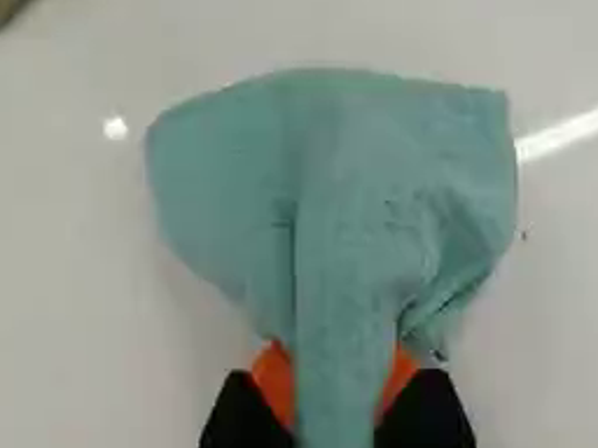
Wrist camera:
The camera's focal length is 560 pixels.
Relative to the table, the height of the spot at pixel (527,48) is 0.000m.
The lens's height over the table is 0.228m.
